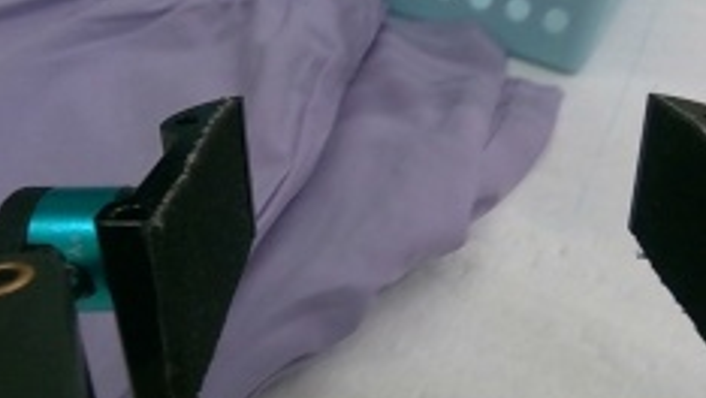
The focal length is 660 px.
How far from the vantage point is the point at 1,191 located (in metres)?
0.185

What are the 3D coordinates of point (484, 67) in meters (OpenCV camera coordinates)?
(0.049, -0.048, 0.238)

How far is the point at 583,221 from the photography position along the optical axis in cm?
19.6

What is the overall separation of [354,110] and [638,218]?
115 millimetres

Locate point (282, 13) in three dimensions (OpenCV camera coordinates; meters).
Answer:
(-0.022, -0.059, 0.208)

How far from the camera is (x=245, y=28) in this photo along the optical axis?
0.685 ft

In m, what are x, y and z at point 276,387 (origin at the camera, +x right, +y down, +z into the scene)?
(-0.018, 0.045, 0.160)

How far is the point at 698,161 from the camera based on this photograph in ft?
0.300

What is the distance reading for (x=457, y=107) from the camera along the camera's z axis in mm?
205

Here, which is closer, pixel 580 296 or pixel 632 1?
pixel 580 296

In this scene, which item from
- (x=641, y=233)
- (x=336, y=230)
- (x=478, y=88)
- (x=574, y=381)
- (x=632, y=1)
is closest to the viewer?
(x=641, y=233)

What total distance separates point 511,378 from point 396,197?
5.6 cm

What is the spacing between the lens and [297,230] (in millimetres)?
184

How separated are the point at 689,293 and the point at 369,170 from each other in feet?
0.346

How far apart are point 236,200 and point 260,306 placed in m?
0.068

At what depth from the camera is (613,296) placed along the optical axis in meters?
0.177

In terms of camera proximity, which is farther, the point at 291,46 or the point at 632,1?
the point at 632,1

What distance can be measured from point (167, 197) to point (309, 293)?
0.090m

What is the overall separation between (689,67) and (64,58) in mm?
230

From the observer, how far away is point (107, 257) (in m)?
0.076

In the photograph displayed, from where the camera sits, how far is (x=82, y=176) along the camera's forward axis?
0.610ft

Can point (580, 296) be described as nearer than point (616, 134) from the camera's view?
Yes

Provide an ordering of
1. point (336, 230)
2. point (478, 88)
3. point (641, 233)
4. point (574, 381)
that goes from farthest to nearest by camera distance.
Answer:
point (478, 88), point (336, 230), point (574, 381), point (641, 233)
